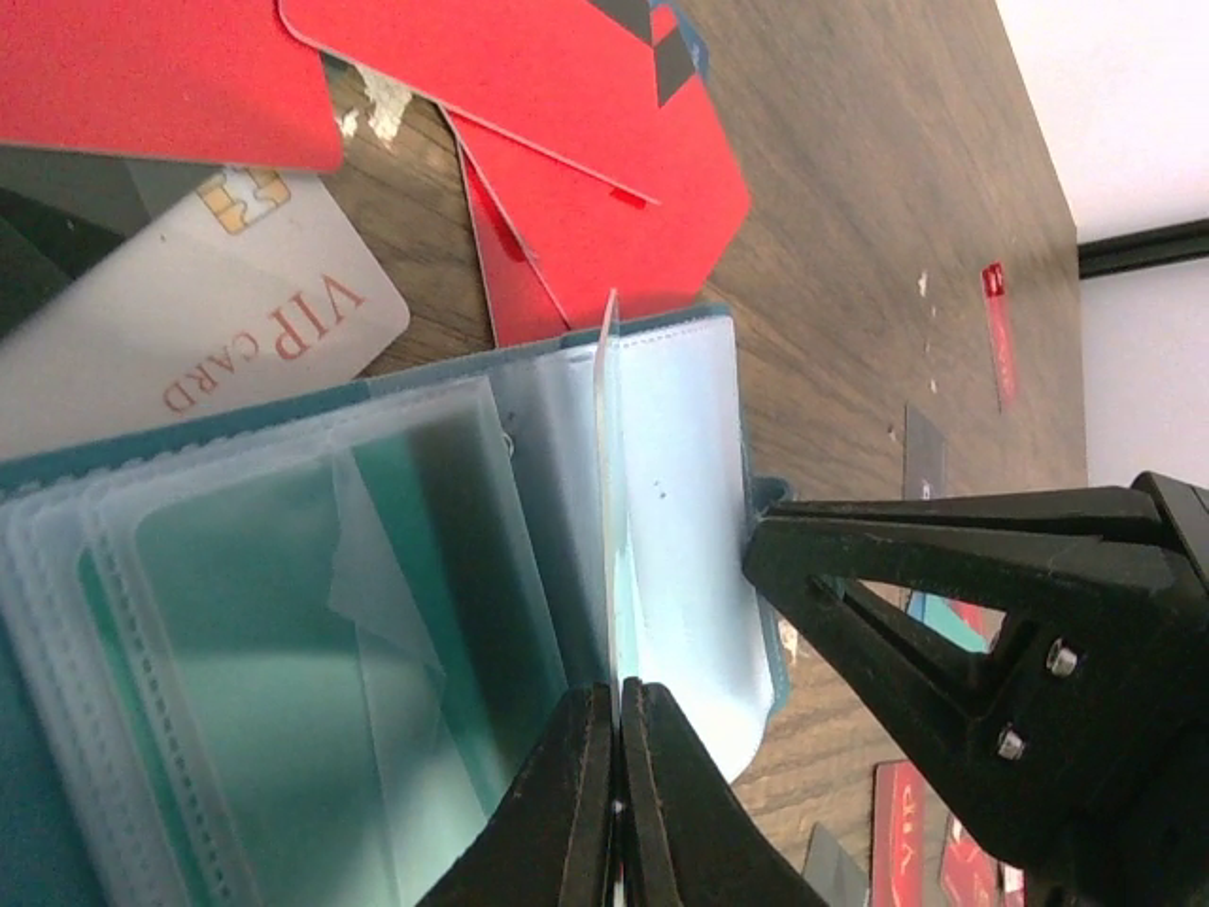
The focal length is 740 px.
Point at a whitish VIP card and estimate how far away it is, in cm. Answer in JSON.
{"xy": [227, 312], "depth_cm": 9.1}
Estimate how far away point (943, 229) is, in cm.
35.8
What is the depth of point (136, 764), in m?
0.067
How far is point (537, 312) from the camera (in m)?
0.134
